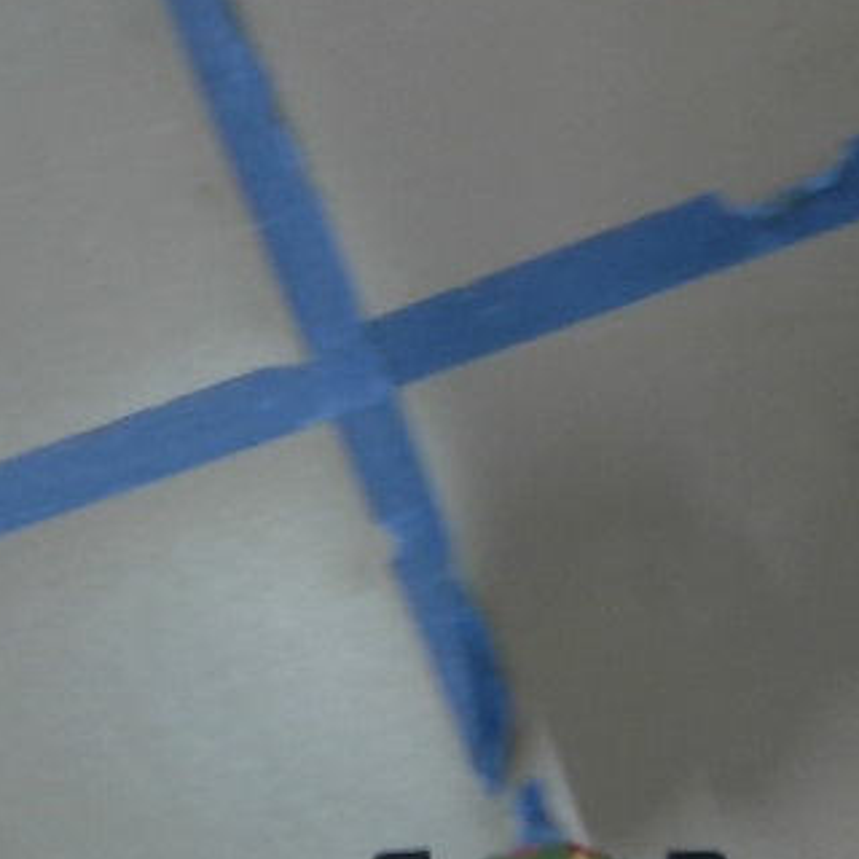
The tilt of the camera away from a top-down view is 12 degrees.
